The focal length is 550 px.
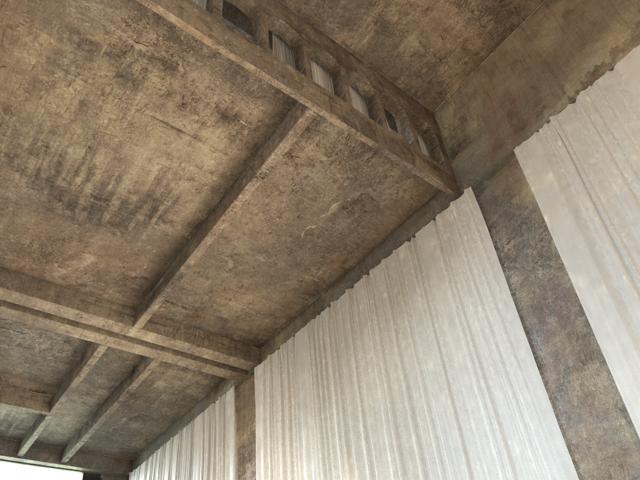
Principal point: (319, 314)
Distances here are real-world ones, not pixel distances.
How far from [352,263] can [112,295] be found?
5.77 m

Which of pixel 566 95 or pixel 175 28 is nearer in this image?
pixel 175 28

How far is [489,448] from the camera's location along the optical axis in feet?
27.1

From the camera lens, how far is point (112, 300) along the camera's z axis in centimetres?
1324

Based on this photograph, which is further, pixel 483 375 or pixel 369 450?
pixel 369 450

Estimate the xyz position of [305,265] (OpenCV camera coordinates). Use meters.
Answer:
(-0.34, -1.14, 12.79)

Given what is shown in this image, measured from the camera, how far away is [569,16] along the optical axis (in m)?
9.86

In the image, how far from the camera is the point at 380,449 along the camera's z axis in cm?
1013

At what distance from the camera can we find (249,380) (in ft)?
50.6

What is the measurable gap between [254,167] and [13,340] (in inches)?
341

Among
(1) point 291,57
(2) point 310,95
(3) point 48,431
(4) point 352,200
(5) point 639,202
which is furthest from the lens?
(3) point 48,431

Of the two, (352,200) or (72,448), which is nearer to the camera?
(352,200)

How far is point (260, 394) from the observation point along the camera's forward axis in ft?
47.0

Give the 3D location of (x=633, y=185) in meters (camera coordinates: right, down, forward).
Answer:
(4.40, -1.81, 7.71)

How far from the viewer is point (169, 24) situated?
815 centimetres

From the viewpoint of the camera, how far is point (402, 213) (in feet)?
38.4

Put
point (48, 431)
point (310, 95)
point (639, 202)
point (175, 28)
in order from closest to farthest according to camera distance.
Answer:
point (639, 202), point (175, 28), point (310, 95), point (48, 431)

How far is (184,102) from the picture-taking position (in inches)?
362

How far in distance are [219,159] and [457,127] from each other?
5006 mm

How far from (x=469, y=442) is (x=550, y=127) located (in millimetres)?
5388

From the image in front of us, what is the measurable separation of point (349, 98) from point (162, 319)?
7.32m

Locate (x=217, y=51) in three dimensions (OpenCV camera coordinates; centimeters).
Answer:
(-159, -409, 854)

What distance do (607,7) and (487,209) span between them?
3.78 m
